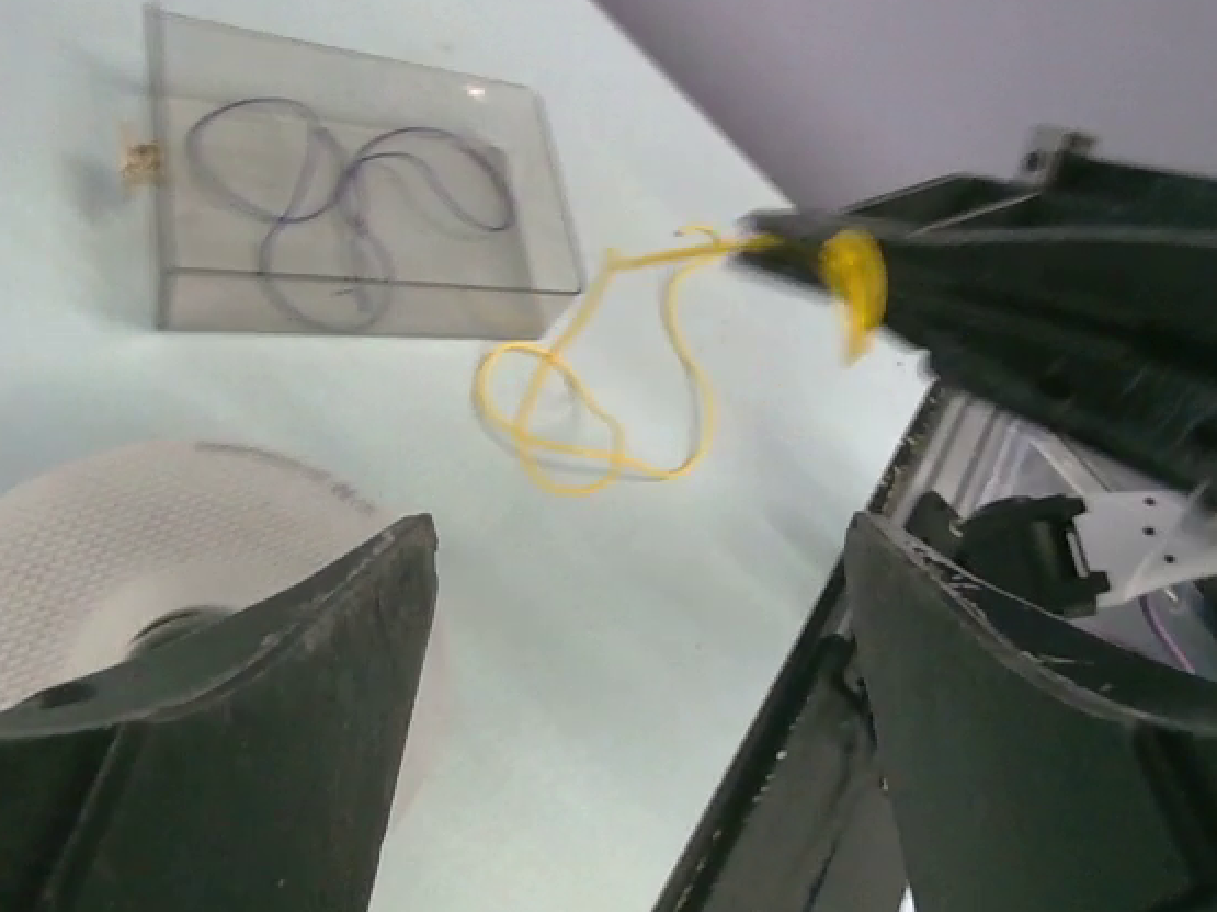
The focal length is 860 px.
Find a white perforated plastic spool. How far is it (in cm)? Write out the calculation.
Location: (139, 533)
Opposite edges: (101, 457), (168, 612)
Apparent size = √((168 - 101)² + (612 - 457)²) = 169 px
Physical size ≈ 6.9 cm
Distance from the camera = focal length × physical size / apparent size = 860 × 6.9 / 169 = 35.1 cm
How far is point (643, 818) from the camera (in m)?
0.468
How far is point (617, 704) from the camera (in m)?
0.487
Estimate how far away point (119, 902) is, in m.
0.065
